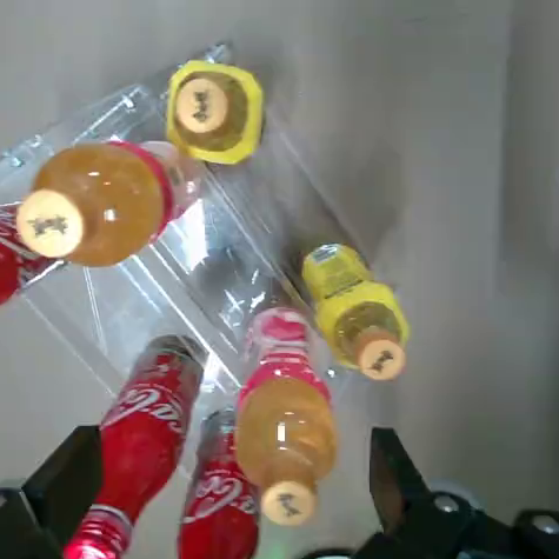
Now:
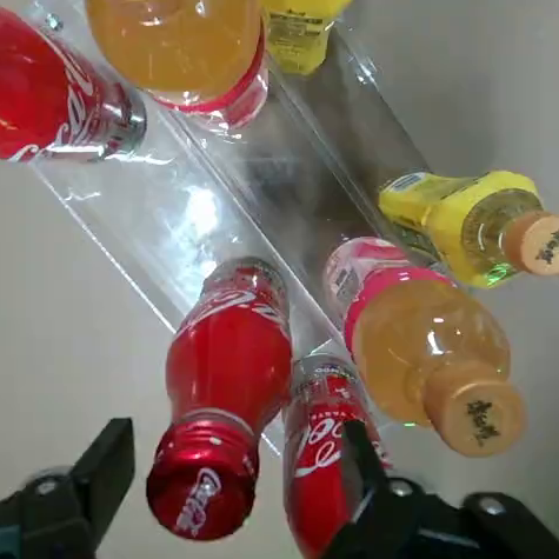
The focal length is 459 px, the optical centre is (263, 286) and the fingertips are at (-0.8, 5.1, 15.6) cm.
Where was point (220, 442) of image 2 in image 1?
[100, 533]
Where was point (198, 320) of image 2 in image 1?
[111, 422]
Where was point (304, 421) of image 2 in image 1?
[200, 474]
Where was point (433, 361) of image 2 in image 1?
[276, 453]
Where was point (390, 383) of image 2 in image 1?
[250, 462]
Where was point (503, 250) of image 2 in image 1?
[353, 354]
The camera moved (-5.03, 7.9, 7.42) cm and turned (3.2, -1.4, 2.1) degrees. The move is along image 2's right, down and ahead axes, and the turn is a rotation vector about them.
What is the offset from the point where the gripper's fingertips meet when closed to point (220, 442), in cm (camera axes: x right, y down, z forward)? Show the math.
Same point in image 1: (100, 533)
Lens distortion: small
Corrected for the turn = (100, 533) rotated by (-3.2, 1.4, -2.1) degrees = (117, 571)
Disparity in y = 571 − 442 = 129 px
Pixels from centre = 571 − 286 = 285 px
Depth = (focal length × move down − pixels from centre × move ahead) / disparity = (459 × 7.9 − 285 × 7.42) / 129 = (3626.1 − 2114.7) / 129 = 1511.4 / 129 = 11.7 cm
Right of the camera = (x − centre x) × depth / focal length = (220 − 263) × 11.7 / 459 = -1.1 cm
Down from the camera = (y − centre y) × depth / focal length = (442 − 286) × 11.7 / 459 = 4.0 cm
From the fingertips = (right, down, depth) − fingertips = (-1.1, 4.0, 11.7) − (-0.8, 5.1, 15.6) = (-0.3, -1.1, -3.9) cm
Is that point where the fingertips would close? maybe
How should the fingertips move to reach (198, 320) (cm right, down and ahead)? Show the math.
Same point in image 1: (111, 422)
Lens distortion: small
Corrected for the turn = (111, 422) rotated by (-3.2, 1.4, -2.1) degrees = (126, 455)
Disparity in y = 455 − 320 = 135 px
Pixels from centre = 455 − 286 = 169 px
Depth = (focal length × move down − pixels from centre × move ahead) / disparity = (459 × 7.9 − 169 × 7.42) / 135 = (3626.1 − 1253.98) / 135 = 2372.12 / 135 = 17.6 cm
Right of the camera = (x − centre x) × depth / focal length = (198 − 263) × 17.6 / 459 = -2.5 cm
Down from the camera = (y − centre y) × depth / focal length = (320 − 286) × 17.6 / 459 = 1.3 cm
From the fingertips = (right, down, depth) − fingertips = (-2.5, 1.3, 17.6) − (-0.8, 5.1, 15.6) = (-1.7, -3.8, 2.0) cm
Is that point where the fingertips would close? no
